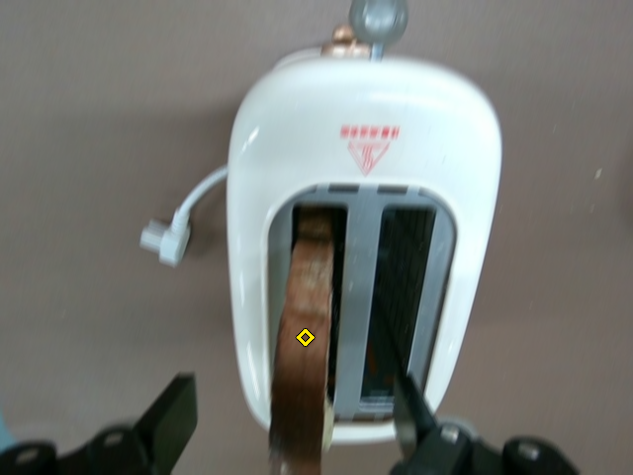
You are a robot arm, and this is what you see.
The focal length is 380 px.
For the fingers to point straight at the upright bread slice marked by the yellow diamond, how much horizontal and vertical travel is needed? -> Right by 0.5 cm, up by 3.2 cm
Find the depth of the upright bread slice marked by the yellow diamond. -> ~13.3 cm
